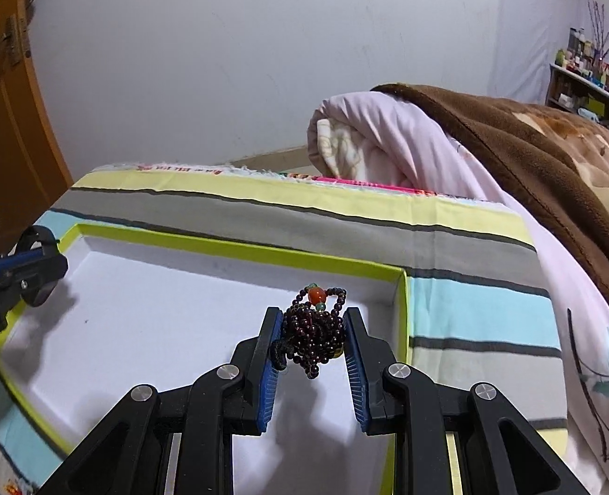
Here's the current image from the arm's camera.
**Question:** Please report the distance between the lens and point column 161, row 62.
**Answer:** 83.5 cm.

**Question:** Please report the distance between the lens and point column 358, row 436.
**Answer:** 11.8 cm.

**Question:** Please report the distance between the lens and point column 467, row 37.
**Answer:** 97.6 cm.

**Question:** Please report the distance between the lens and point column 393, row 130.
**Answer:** 40.0 cm.

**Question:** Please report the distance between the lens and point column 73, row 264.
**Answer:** 20.3 cm.

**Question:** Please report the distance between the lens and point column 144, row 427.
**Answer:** 5.0 cm.

